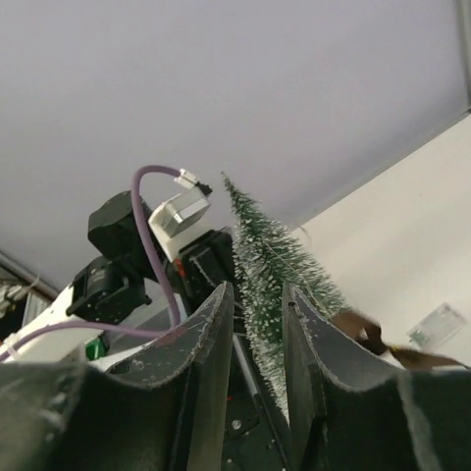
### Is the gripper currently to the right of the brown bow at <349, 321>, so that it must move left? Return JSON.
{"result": false}

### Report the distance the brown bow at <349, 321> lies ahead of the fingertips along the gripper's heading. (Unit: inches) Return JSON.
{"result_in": 2.7}

